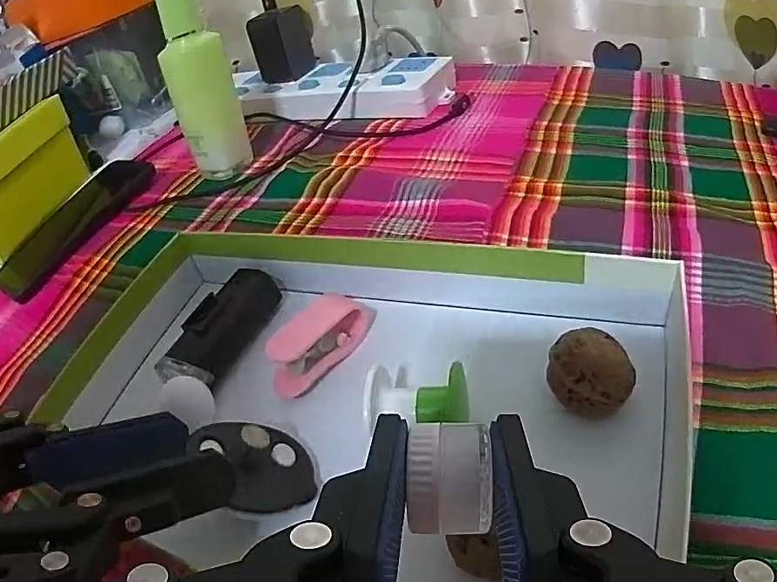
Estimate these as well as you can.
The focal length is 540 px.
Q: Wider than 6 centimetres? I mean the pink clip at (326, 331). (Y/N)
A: N
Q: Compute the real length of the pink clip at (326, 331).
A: 4.8 centimetres
